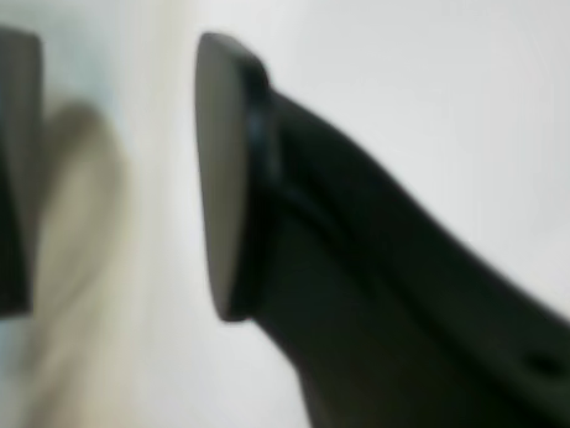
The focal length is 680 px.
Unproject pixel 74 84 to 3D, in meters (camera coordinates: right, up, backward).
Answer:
(-0.044, 0.027, -0.137)

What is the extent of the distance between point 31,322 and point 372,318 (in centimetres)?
9.2

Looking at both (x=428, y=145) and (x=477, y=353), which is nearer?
(x=477, y=353)

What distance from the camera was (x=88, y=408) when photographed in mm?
150

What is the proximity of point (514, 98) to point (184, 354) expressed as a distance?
10.9cm

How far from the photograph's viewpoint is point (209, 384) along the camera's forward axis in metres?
0.164

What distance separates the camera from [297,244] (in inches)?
3.34

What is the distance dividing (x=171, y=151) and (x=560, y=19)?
0.115 meters

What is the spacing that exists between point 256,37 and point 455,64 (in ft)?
0.184

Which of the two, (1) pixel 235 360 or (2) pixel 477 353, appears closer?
(2) pixel 477 353

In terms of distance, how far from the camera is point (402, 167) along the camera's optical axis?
0.594 feet

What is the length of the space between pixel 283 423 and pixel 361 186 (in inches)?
4.26

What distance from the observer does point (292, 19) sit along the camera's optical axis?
159 mm

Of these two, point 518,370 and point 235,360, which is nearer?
point 518,370

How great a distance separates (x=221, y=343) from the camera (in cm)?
16.5

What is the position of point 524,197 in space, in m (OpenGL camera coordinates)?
(0.061, 0.006, -0.202)

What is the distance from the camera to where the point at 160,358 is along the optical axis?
6.19 inches

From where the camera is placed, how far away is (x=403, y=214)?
0.079 metres

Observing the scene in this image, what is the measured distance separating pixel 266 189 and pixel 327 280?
1.3cm

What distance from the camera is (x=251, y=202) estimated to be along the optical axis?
0.284 ft

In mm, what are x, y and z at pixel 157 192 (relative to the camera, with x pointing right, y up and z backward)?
(-28, 5, -150)
